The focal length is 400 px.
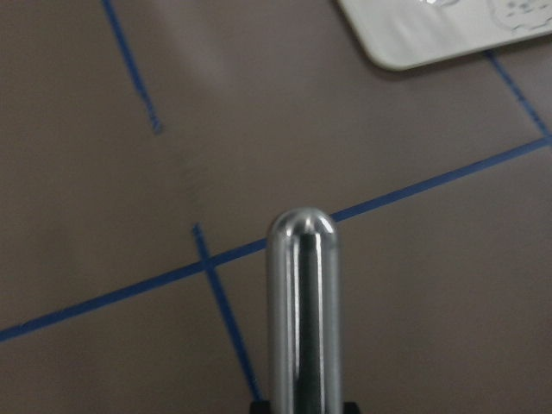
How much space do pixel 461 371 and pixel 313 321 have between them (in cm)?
30.0

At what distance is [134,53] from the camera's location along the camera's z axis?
456mm

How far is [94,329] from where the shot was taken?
35.2 cm

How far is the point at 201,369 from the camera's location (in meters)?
0.350

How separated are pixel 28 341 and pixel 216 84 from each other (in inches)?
12.31

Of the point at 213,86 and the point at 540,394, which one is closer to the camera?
the point at 540,394

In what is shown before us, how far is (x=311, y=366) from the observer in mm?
131

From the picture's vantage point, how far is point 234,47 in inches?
18.63

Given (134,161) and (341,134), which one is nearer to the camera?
(134,161)

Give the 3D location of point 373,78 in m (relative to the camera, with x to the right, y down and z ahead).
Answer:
(0.113, -0.154, 0.471)

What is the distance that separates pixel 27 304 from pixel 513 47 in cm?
61.6

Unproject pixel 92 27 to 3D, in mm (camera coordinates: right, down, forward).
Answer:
(-214, -212, 465)

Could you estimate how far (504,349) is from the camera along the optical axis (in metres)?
0.377

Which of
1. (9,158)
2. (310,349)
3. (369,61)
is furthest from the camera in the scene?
(369,61)

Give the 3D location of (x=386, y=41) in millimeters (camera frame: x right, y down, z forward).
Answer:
(135, -204, 489)

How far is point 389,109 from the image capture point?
18.06 inches

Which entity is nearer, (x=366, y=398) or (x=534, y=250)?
(x=366, y=398)

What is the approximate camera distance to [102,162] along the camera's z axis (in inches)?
16.13

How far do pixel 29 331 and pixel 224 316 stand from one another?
168 mm

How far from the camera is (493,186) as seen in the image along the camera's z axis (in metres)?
0.435

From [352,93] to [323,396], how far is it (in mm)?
390

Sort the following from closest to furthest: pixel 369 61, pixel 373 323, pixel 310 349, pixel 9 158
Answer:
pixel 310 349 → pixel 373 323 → pixel 9 158 → pixel 369 61
